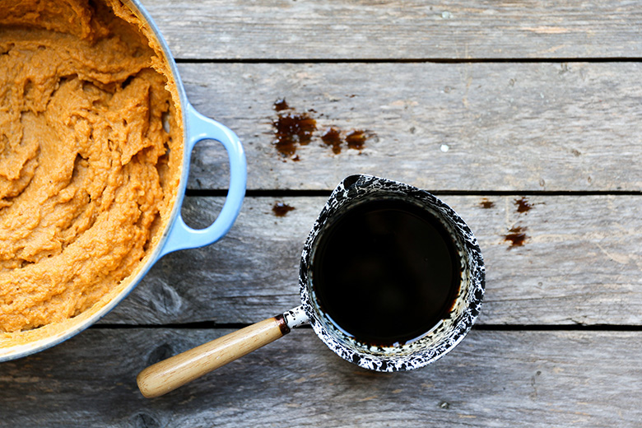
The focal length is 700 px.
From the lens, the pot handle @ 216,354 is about 44.7 cm away.
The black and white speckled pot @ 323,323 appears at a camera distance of 46.1 cm.
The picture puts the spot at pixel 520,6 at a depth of 51.8 cm.
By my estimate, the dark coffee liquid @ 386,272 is 48.2 cm from the camera.
